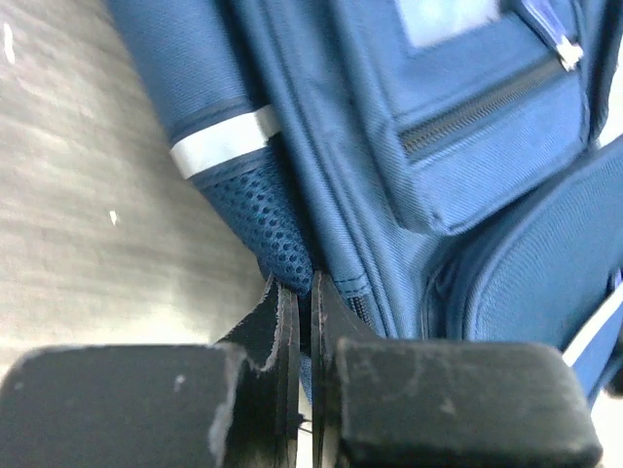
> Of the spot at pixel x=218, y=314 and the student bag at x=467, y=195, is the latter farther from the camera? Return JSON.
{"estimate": false}
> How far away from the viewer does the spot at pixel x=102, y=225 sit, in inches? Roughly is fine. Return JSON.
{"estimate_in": 6}
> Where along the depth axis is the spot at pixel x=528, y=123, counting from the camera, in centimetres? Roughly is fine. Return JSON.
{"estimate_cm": 15}
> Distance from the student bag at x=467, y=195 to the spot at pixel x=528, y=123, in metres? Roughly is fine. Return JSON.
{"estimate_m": 0.04}
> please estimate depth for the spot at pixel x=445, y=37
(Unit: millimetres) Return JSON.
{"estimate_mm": 133}
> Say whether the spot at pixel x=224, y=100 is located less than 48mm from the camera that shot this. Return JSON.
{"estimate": false}
